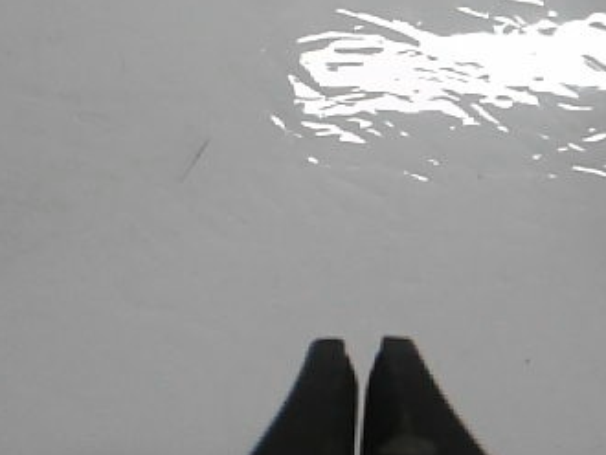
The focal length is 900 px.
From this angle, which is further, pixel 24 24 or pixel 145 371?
pixel 24 24

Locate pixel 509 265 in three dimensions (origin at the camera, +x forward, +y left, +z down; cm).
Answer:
(27.8, -6.4, 1.2)

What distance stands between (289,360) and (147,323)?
0.04 metres

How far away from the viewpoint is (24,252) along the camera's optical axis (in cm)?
27.4

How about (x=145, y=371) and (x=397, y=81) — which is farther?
(x=397, y=81)

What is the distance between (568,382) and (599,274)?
35 millimetres

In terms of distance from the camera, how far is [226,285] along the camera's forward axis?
27.3 centimetres

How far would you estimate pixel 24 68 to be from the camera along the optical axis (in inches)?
11.56

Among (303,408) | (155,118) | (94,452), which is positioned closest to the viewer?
(303,408)

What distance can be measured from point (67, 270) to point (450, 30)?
147mm

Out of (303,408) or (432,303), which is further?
(432,303)

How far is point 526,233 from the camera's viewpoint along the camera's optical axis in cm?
28.1

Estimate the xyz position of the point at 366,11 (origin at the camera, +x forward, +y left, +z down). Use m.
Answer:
(0.305, -0.022, -0.074)

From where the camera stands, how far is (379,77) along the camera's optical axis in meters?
0.30

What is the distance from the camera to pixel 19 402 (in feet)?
0.86

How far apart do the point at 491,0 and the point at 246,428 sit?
0.16 metres

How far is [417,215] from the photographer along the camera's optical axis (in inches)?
11.10

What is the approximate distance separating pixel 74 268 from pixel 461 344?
116 millimetres

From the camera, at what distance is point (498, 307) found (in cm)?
27.3

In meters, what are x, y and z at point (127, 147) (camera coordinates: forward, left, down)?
(0.286, 0.055, -0.025)

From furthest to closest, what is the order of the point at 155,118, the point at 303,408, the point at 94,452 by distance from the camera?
the point at 155,118 → the point at 94,452 → the point at 303,408

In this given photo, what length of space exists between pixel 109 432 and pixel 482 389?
0.345ft

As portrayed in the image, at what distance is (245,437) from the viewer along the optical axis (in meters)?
0.26
